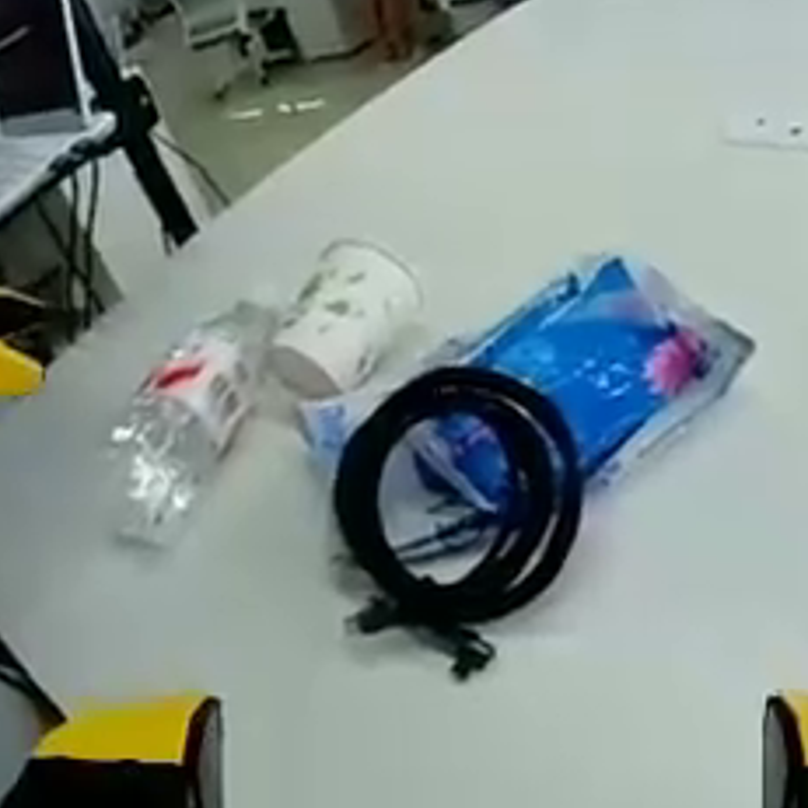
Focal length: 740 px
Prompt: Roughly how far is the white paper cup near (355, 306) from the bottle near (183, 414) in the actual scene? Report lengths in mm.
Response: About 113 millimetres.

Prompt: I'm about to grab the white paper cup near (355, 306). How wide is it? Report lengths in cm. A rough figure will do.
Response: About 6 centimetres.

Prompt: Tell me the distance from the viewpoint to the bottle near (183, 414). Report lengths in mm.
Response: About 385 millimetres.

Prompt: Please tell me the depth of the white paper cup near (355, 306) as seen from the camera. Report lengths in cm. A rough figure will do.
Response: About 40 centimetres.

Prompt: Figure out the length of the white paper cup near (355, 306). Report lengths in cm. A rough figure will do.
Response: About 9 centimetres.

